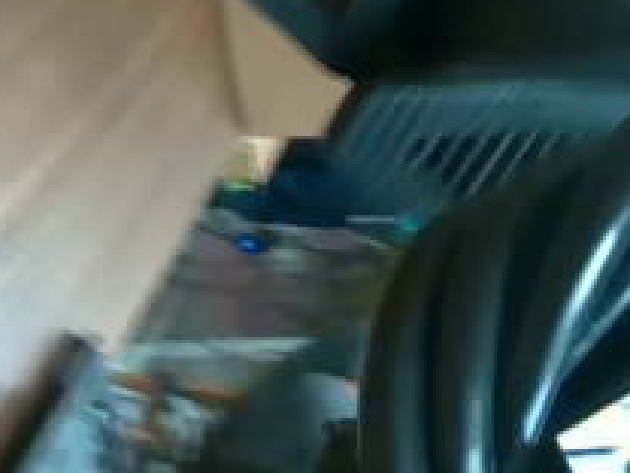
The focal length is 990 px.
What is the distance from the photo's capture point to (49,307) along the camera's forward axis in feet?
2.067

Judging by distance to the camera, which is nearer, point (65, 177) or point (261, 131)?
point (65, 177)

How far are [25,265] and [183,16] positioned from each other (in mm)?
307

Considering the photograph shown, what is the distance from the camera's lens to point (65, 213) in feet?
2.106

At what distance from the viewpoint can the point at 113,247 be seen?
28.03 inches

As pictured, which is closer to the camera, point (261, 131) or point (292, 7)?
point (292, 7)

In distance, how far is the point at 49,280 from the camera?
0.628 metres

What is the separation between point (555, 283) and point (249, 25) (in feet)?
2.856

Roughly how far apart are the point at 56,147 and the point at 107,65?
89 millimetres

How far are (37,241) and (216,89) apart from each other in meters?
0.344

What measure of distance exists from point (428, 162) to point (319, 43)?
0.273ft

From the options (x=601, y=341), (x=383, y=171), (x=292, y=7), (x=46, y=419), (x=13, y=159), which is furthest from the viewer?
(x=46, y=419)

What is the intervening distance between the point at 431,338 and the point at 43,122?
0.554 meters

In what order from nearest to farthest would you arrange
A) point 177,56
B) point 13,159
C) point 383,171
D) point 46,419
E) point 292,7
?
1. point 383,171
2. point 292,7
3. point 13,159
4. point 46,419
5. point 177,56

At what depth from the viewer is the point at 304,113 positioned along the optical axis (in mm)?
974

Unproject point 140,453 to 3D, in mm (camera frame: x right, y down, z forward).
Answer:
(-112, 141, 690)

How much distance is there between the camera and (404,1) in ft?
0.840

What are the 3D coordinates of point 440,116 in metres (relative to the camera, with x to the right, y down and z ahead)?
(0.022, -0.021, 0.172)

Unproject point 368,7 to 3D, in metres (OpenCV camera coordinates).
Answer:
(0.014, -0.059, 0.250)

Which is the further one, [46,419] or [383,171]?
[46,419]

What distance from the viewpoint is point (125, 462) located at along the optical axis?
0.669 meters

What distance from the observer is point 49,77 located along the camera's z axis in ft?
2.027

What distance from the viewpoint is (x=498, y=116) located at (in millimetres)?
177
